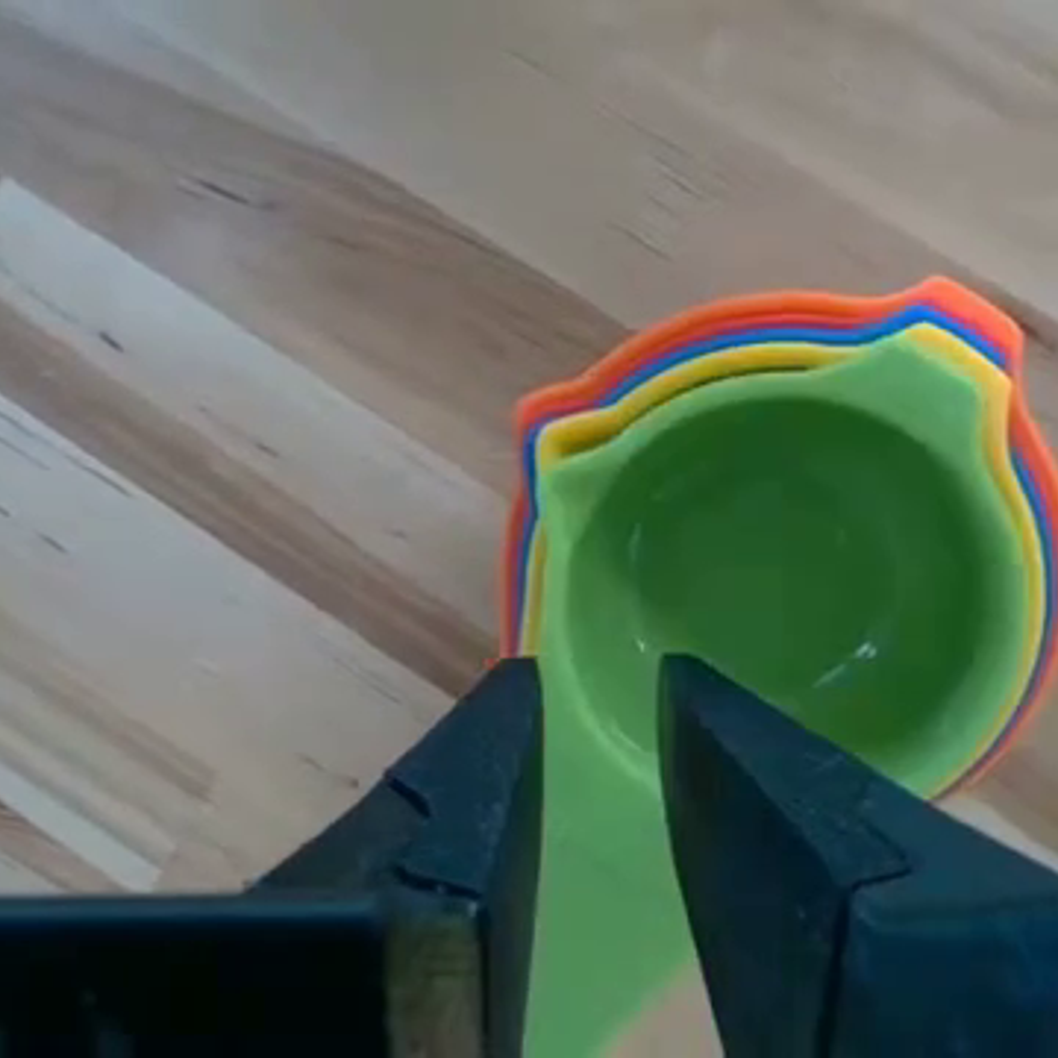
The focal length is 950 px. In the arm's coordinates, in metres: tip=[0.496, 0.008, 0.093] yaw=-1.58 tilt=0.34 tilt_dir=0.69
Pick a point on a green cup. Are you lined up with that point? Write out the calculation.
Green cup: at (783, 542)
Where the gripper would land: (646, 619)
Offset right in the picture ~ 0.022 m
Offset up in the picture ~ 0.012 m
Picture right, in the arm's axes = (cos(yaw), sin(yaw)) = (cos(-1.58), sin(-1.58)) = (-0.009, -1.000)
Picture up, in the arm's axes = (-sin(yaw), cos(yaw)) = (1.000, -0.009)
Move = offset right * picture right + offset up * picture up = 0.022 * (-0.009, -1.000) + 0.012 * (1.000, -0.009) = (0.012, -0.022) m
Target = tip + move = (0.496, 0.008) + (0.012, -0.022) = (0.508, -0.014) m
Distance to move = sqrt(0.012**2 + (-0.022)**2) = 0.025 m
Lined up (within 0.02 m)? 0.025 >= 0.02, so no
